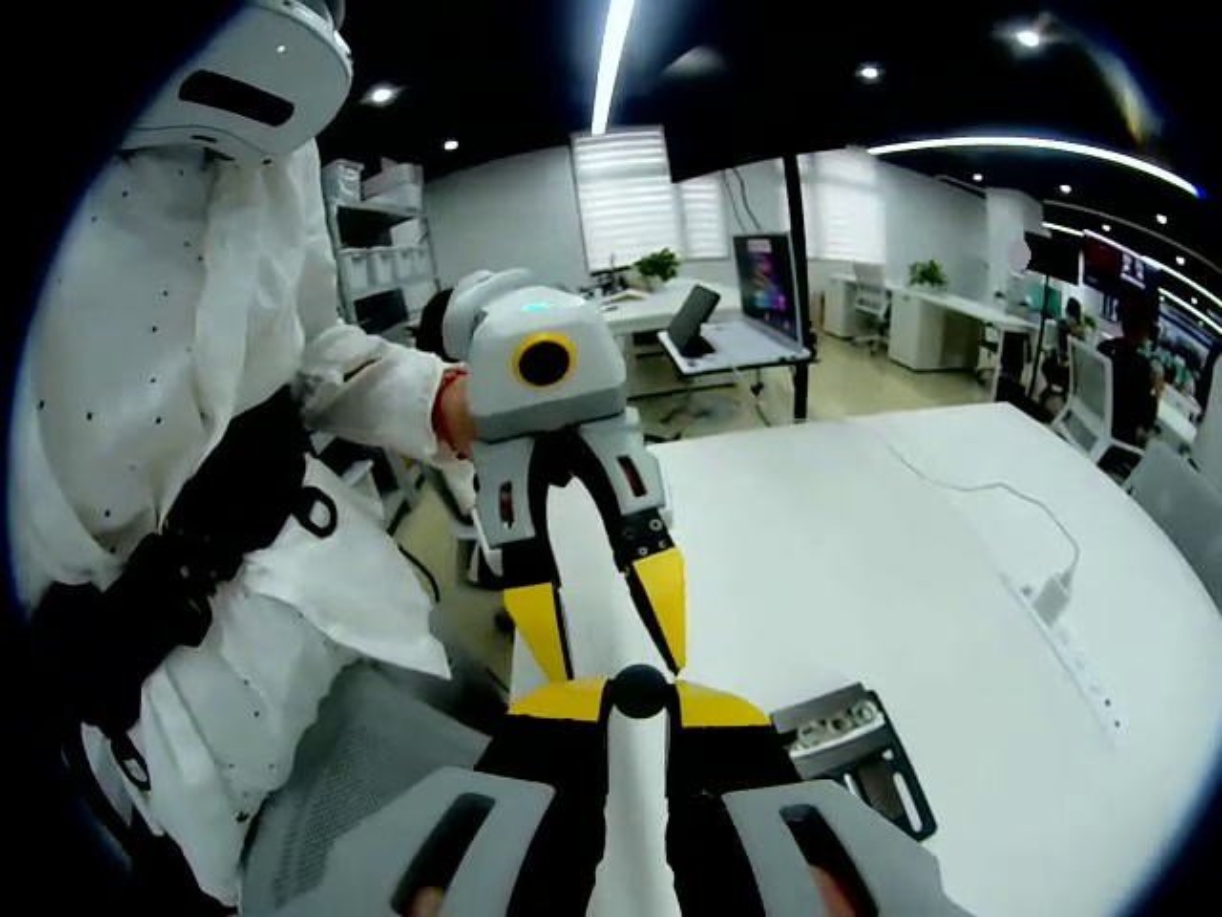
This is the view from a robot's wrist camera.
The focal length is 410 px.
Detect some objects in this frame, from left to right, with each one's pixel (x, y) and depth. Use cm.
- white window blind: [631, 207], 358.5 cm
- white desk: [634, 310], 203.9 cm
- green potted plant: [655, 268], 271.6 cm
- black monitor: [701, 300], 80.3 cm
- black monitor: [762, 262], 75.1 cm
- laptop: [766, 331], 84.7 cm
- white window blind: [842, 199], 340.0 cm
- white office chair: [871, 298], 327.2 cm
- green potted plant: [928, 274], 273.4 cm

